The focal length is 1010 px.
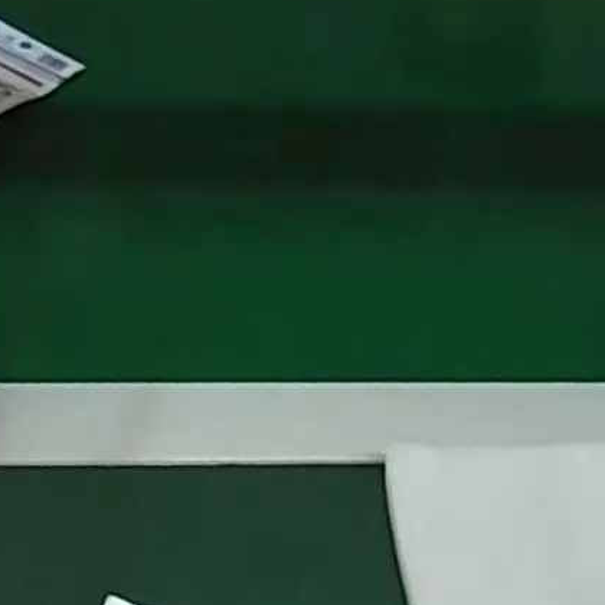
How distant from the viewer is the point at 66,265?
864 millimetres

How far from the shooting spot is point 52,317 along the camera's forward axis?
85.9 cm

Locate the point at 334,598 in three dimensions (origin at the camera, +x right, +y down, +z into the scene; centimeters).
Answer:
(1.7, 17.3, 60.1)

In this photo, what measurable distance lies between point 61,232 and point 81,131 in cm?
8.9

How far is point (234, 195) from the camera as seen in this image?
889 millimetres

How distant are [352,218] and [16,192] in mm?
288

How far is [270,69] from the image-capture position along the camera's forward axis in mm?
880

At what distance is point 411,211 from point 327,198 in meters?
0.071

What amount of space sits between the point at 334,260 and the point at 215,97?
175 millimetres

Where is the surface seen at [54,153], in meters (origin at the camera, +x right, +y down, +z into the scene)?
(-0.214, -0.129, 0.855)

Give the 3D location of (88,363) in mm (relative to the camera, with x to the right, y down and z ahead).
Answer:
(-186, 53, 863)

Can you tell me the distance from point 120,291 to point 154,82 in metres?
0.184

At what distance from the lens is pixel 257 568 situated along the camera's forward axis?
611 mm

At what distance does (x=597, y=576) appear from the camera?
548 millimetres

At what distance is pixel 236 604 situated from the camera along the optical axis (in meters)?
0.609

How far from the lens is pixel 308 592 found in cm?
60.5

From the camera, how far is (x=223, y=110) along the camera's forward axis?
0.884m

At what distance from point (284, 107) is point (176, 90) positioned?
94 mm
